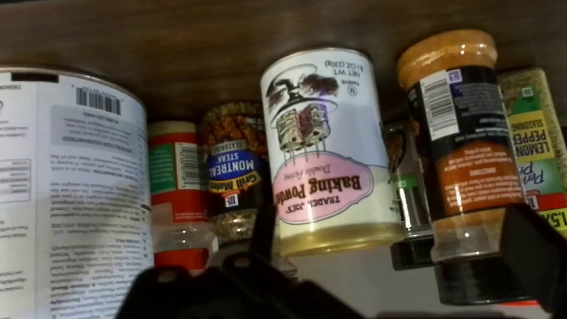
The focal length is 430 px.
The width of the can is 61 millimetres.
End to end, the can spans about 101 millimetres.
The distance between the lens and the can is 205 millimetres.
